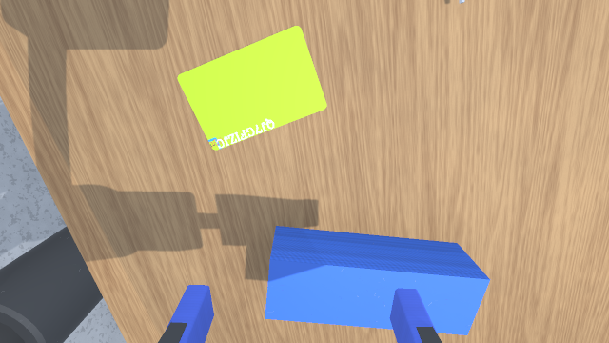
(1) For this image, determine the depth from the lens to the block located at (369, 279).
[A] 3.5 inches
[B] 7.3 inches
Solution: B
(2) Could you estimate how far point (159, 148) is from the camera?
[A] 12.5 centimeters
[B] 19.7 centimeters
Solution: B
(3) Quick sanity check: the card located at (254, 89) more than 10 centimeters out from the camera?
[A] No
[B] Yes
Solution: B
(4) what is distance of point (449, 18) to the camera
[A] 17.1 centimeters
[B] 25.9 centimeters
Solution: A
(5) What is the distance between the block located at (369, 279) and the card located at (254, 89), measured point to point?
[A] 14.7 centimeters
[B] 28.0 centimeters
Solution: A
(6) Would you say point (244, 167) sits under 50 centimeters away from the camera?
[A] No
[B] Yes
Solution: B
